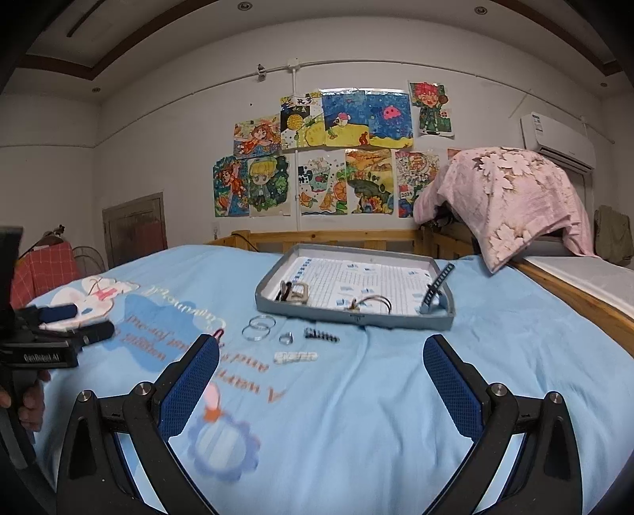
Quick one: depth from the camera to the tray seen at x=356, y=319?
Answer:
~38.2 cm
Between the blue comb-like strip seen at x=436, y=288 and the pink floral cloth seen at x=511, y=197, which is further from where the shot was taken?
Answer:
the pink floral cloth
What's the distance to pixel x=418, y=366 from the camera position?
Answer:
~26.3 cm
